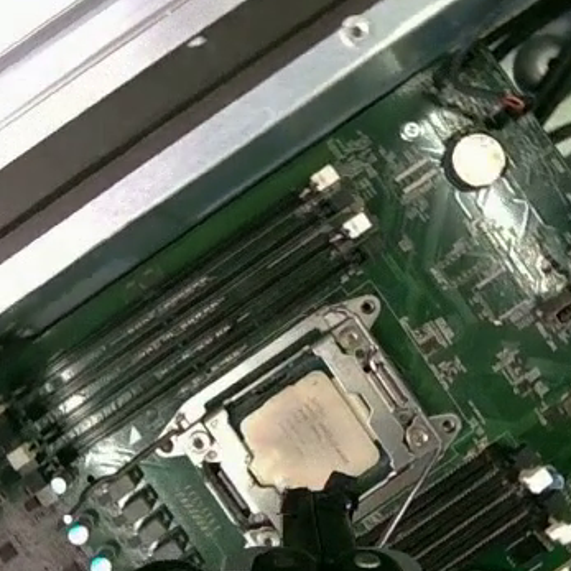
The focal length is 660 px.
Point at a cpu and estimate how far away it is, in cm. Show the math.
Position in the image: (311, 433)
Endpoints: (252, 471), (356, 411)
Apparent span = sqrt((356 - 252)^2 + (471 - 411)^2) = 120 px
Physical span ≈ 4.6 cm
Depth = focal length * physical span / apparent span = 660 * 4.6 / 120 = 25.3 cm
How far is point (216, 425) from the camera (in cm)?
24.8
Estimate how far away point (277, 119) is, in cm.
10.3
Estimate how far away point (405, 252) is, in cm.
25.6
